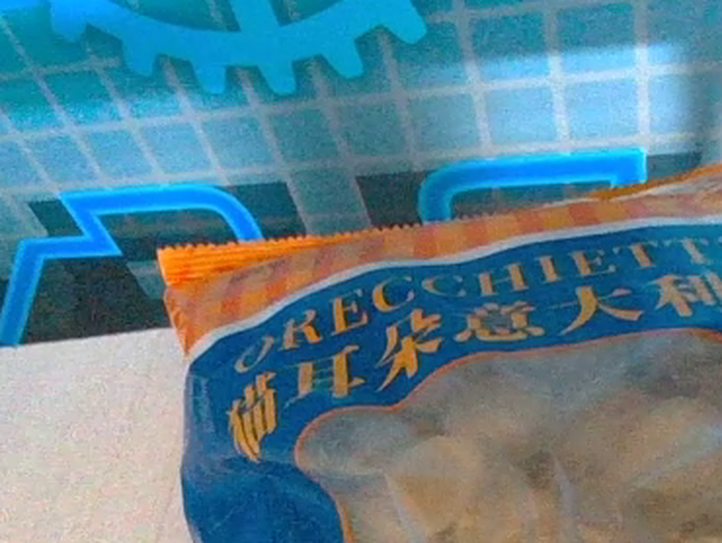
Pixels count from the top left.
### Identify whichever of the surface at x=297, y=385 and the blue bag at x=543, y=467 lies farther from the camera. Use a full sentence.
Of the surface at x=297, y=385 and the blue bag at x=543, y=467, the one farther from the camera is the surface at x=297, y=385.

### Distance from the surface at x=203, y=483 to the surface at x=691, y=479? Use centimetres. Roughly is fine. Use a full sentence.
In the real scene, the surface at x=691, y=479 and the surface at x=203, y=483 are separated by 10 centimetres, point to point.

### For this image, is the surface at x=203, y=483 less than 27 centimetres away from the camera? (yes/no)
Yes.

